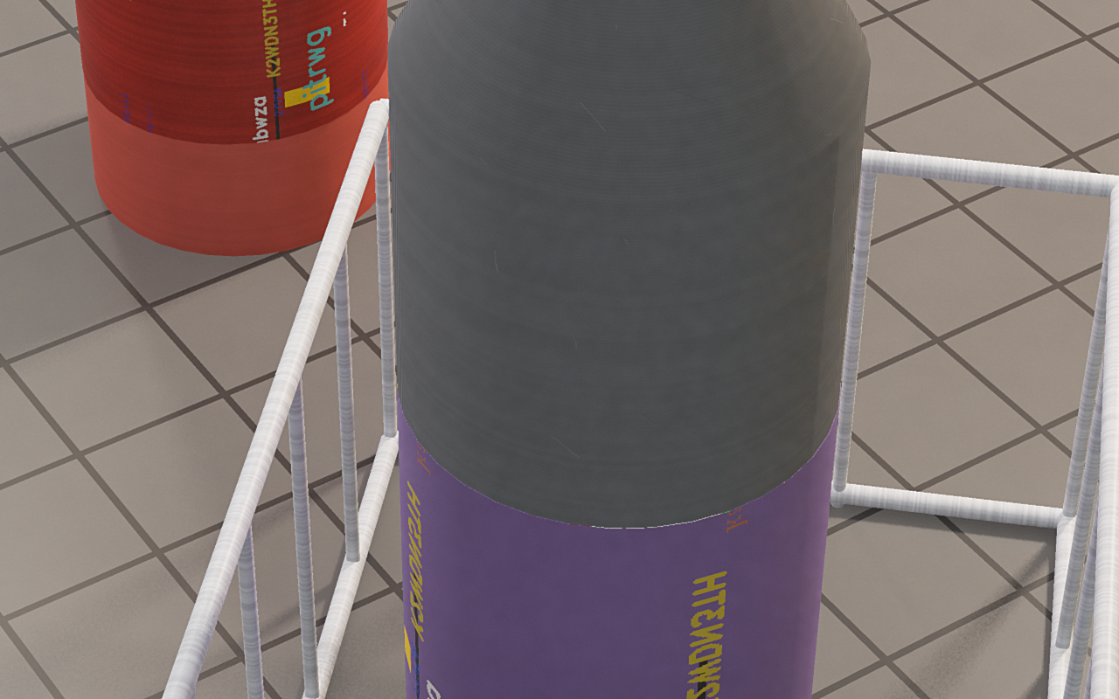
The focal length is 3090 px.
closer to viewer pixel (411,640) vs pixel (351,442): pixel (411,640)
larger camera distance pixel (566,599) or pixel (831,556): pixel (831,556)
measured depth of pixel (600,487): 22.6 inches
